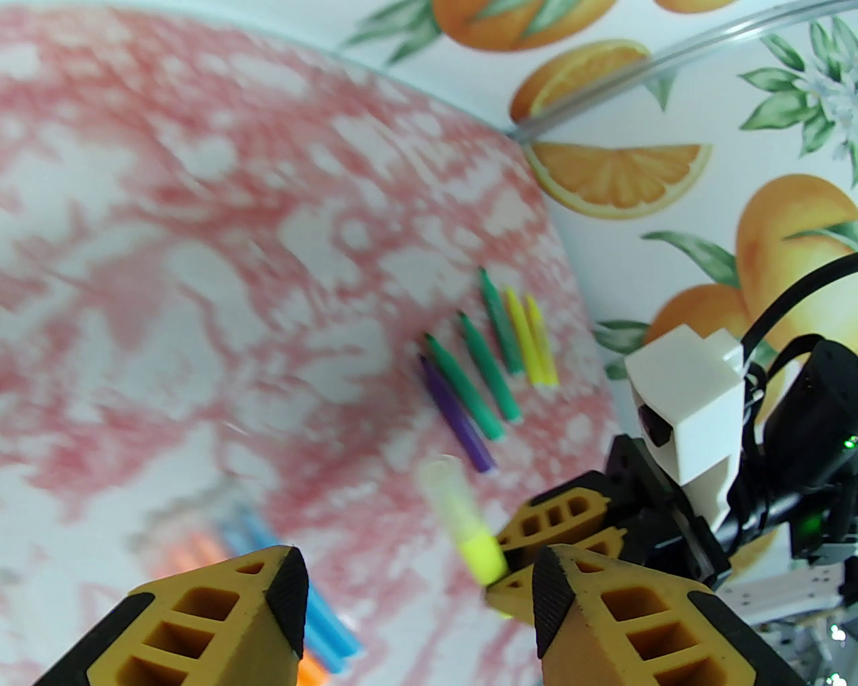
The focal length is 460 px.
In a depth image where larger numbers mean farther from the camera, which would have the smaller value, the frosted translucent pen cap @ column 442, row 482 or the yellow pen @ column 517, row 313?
The frosted translucent pen cap
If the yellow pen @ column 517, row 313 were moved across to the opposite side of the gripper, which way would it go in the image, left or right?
Left
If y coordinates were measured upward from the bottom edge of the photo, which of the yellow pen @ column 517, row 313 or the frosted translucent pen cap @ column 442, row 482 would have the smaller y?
The frosted translucent pen cap
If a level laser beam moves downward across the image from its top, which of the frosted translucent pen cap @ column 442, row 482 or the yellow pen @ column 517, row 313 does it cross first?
The yellow pen
